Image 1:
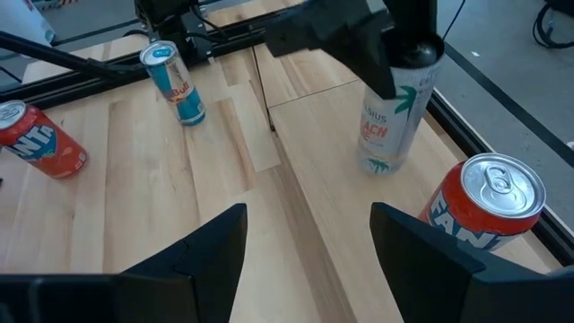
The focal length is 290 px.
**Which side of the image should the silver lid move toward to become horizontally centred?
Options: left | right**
left

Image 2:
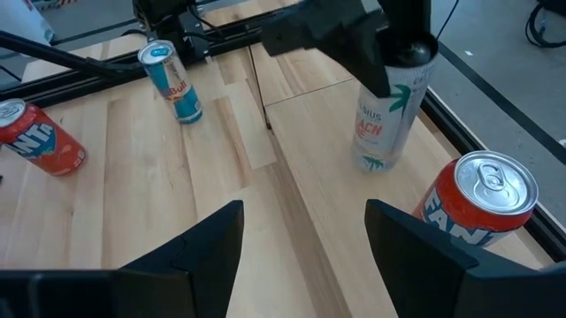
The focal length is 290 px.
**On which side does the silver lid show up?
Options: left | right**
right

